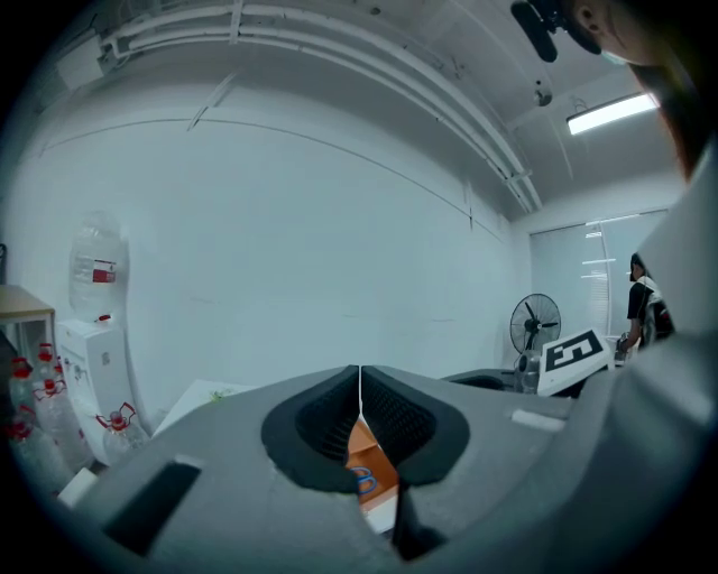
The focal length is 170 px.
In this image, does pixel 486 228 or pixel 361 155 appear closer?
pixel 361 155

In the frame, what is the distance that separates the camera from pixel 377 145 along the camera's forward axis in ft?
3.677

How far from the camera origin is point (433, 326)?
1268 mm

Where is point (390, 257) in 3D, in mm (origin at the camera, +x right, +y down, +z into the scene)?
(205, -188, 1109)

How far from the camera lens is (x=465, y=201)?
63.65 inches

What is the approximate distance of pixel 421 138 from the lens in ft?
4.537

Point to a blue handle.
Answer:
(367, 483)

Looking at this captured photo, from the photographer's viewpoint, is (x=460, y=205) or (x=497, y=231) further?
(x=497, y=231)

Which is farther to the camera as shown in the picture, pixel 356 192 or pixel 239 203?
pixel 356 192

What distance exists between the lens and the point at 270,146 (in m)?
0.778

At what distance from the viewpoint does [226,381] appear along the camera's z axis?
652 millimetres

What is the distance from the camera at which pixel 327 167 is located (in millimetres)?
934

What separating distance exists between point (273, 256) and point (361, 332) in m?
0.652

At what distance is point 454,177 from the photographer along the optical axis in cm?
157.6

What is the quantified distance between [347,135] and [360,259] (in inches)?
37.95

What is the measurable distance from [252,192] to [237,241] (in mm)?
284

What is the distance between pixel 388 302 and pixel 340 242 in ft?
1.580

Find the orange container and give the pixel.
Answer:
(361, 447)

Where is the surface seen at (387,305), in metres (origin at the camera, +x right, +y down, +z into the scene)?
(0.177, 0.131, 1.079)
